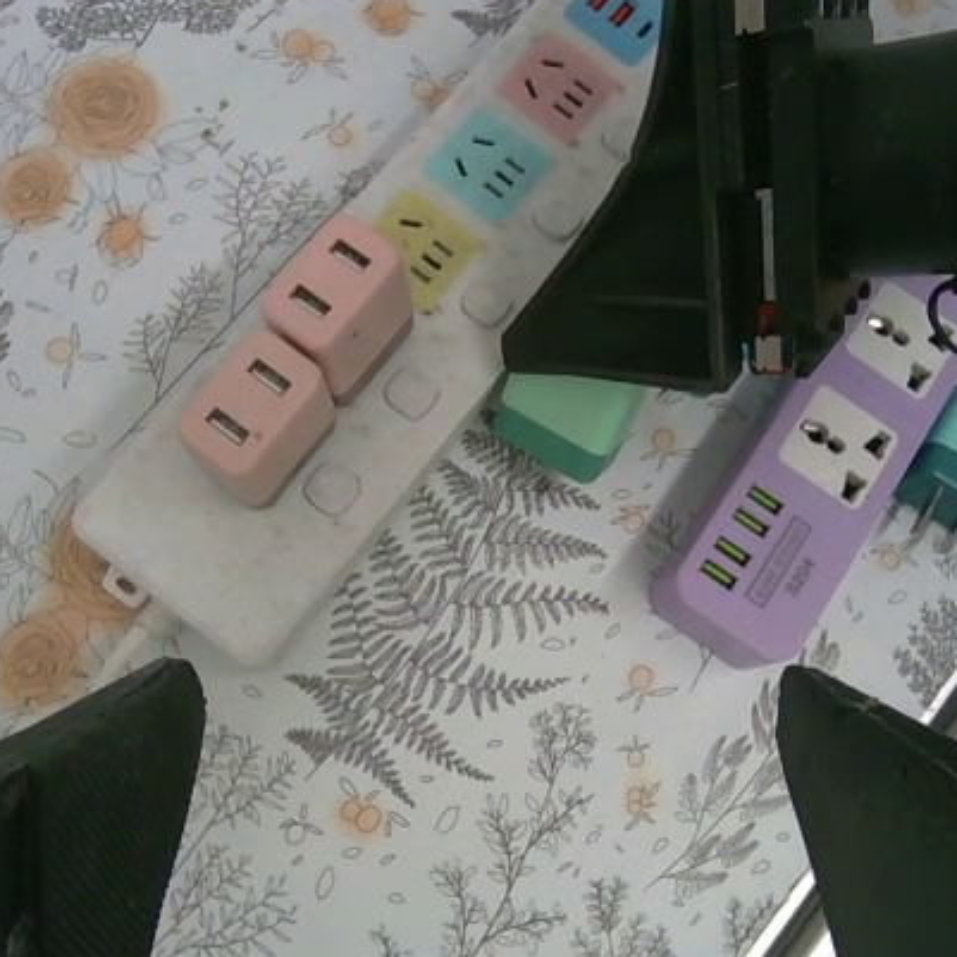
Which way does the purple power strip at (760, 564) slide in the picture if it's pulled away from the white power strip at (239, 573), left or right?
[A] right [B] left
[A] right
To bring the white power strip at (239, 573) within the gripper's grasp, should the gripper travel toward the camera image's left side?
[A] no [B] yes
[B] yes
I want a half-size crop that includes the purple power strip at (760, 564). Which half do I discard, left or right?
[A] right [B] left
[B] left
